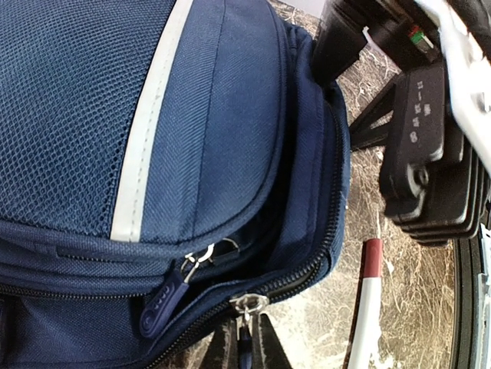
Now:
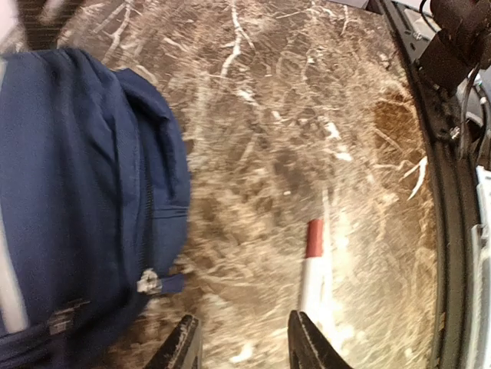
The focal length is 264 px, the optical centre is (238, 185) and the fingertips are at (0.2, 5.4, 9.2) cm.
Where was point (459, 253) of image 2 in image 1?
[470, 296]
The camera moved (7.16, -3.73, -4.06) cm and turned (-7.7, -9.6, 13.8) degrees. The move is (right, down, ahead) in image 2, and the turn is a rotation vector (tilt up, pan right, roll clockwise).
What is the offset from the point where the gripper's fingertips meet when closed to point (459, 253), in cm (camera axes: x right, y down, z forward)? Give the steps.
Same point in image 1: (470, 296)
Lens distortion: too large to triangulate
Depth ≈ 19.0 cm
Right of the camera ≈ 21.7 cm
Down from the camera ≈ 6.7 cm
From the fingertips = (right, down, depth) - fingertips = (21.7, 6.7, 19.0) - (0.2, 5.4, 9.2) = (21.5, 1.3, 9.8) cm
Between the fingers? no
